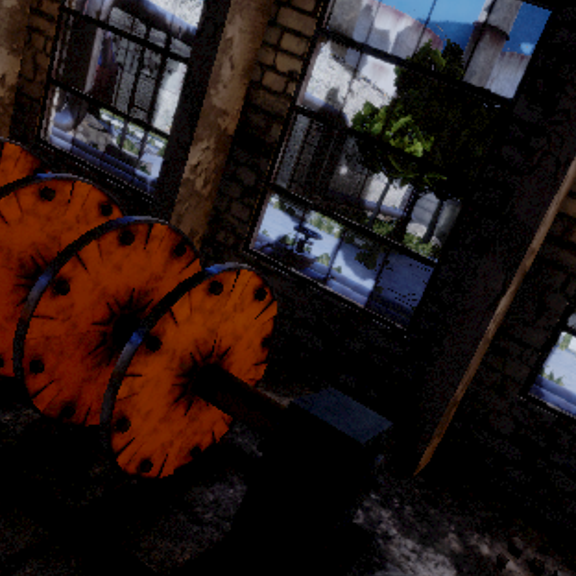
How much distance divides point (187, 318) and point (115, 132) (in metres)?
31.8

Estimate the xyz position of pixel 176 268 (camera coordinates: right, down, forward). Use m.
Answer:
(-0.98, -0.13, 5.60)

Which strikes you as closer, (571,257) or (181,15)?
(571,257)

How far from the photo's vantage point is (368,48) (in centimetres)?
814

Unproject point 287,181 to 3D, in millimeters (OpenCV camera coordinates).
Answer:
(150, -5782, 36073)

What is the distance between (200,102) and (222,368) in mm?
4678

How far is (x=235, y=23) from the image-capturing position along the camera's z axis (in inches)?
329

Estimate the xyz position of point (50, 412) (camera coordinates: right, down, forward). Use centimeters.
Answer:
(-193, 106, 501)

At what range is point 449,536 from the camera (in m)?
6.13

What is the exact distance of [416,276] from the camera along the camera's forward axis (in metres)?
27.2

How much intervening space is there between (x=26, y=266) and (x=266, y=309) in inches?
81.3

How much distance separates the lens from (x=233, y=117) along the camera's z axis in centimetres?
901

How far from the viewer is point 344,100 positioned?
37.6m

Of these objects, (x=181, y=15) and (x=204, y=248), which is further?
(x=181, y=15)

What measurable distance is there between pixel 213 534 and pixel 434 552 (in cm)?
242

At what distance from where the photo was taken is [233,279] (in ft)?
15.5

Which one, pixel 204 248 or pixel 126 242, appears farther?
pixel 204 248

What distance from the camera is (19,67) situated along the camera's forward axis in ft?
37.0

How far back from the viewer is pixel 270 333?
5581mm

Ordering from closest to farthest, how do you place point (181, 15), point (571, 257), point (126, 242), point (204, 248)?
point (126, 242) → point (571, 257) → point (204, 248) → point (181, 15)

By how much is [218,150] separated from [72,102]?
1328cm

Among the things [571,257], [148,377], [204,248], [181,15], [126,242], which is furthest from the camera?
[181,15]

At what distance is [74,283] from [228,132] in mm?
4882
